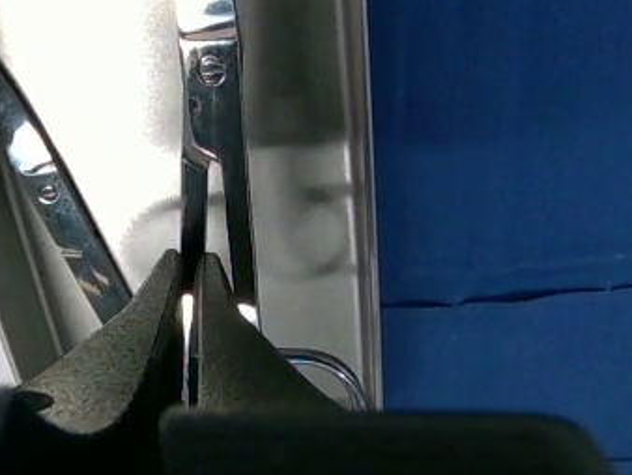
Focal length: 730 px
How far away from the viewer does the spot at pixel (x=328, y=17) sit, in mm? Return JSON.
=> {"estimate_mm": 163}
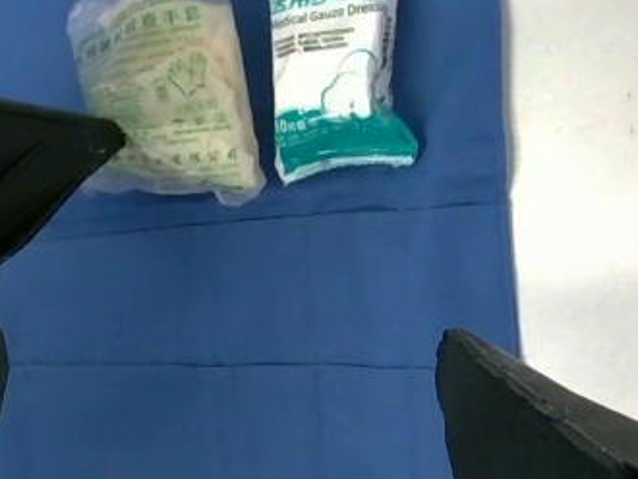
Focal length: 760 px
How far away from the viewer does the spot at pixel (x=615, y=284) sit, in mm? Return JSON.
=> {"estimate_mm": 300}
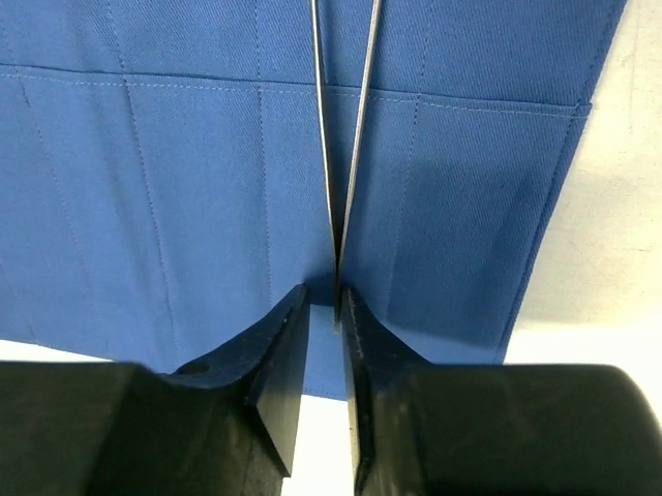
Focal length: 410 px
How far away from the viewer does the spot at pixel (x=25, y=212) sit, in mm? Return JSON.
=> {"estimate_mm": 154}
